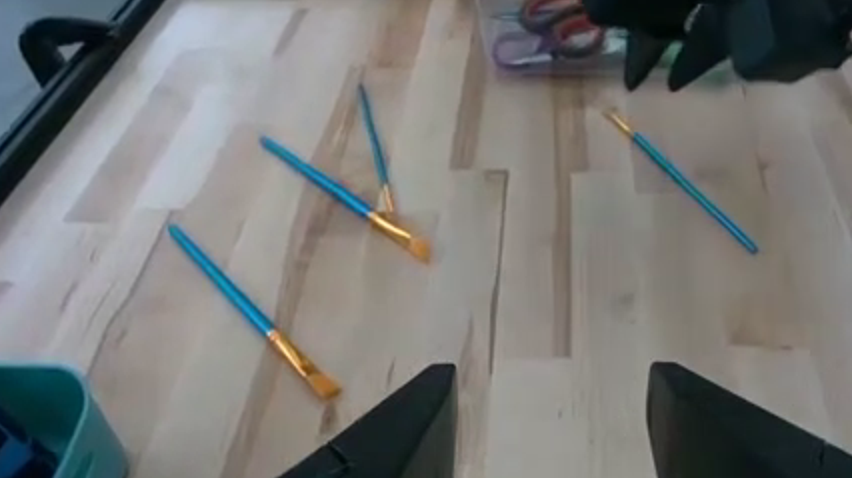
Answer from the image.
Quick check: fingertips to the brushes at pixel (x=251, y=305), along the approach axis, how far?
26.0 centimeters.
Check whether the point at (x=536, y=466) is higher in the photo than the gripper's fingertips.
No.
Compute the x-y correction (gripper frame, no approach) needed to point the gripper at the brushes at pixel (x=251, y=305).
Left: 15.7 centimeters; down: 9.4 centimeters.
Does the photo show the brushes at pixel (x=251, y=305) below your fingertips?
No.
